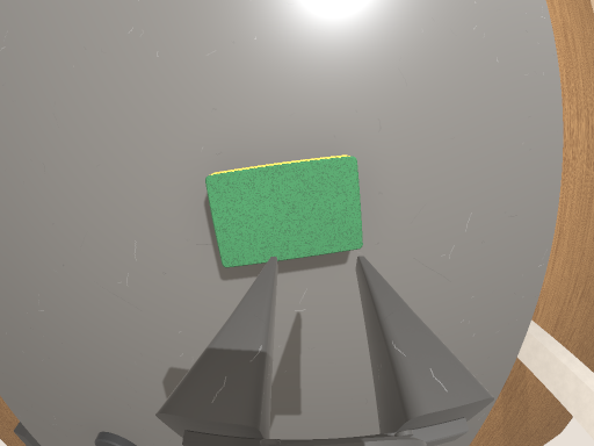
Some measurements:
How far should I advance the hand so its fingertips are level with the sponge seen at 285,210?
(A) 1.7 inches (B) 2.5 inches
B
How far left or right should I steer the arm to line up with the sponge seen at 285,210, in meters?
left by 0.018 meters
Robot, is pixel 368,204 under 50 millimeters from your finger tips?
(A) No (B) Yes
A
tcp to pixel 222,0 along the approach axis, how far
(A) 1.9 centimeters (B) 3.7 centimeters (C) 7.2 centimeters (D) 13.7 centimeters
D
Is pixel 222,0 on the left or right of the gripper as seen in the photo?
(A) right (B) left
B
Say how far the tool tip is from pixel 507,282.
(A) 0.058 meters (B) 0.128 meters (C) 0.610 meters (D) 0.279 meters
D
